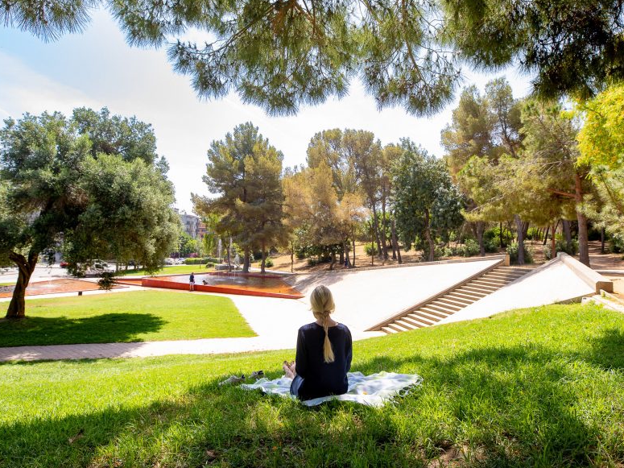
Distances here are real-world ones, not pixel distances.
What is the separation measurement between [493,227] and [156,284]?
109ft

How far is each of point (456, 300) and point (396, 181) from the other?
57.9 feet

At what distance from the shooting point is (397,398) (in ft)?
10.6

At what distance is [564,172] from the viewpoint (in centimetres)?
1609

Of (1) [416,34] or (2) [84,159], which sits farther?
(2) [84,159]

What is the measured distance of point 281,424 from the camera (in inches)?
112

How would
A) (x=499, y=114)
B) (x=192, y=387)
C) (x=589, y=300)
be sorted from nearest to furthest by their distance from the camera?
(x=192, y=387), (x=589, y=300), (x=499, y=114)

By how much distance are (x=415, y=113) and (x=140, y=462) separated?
5.23 meters

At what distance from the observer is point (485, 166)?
19893 mm

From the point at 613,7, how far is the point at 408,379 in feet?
14.1

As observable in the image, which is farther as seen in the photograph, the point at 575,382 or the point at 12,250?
the point at 12,250

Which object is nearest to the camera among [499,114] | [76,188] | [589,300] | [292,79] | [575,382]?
[575,382]

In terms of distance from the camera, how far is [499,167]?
19007 millimetres

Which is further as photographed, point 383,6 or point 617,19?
point 383,6

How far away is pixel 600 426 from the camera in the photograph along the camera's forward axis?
2.53m

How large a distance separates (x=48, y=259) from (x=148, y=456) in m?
14.6

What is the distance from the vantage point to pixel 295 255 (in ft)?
158

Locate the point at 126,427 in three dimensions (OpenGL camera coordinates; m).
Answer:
(-1.51, -1.57, -3.03)

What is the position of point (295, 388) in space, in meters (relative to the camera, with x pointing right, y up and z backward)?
(-0.15, -1.42, -3.38)

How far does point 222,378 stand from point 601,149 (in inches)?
450

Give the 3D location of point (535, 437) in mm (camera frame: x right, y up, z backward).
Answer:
(1483, -1346, -2418)

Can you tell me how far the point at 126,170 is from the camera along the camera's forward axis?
13.2m

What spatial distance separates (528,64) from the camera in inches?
159
